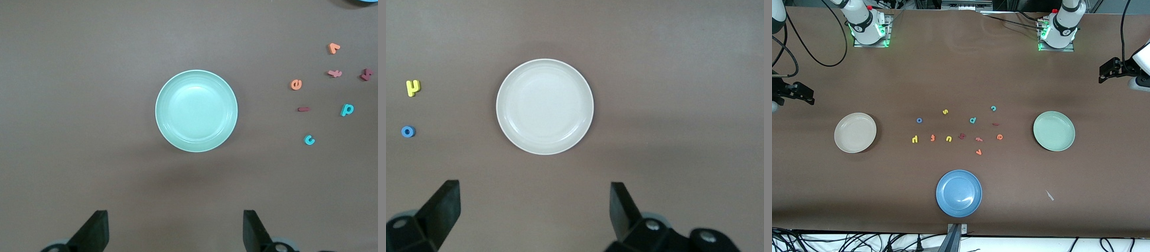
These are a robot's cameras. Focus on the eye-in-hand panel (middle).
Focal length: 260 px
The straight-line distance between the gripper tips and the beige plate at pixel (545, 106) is 376 mm.
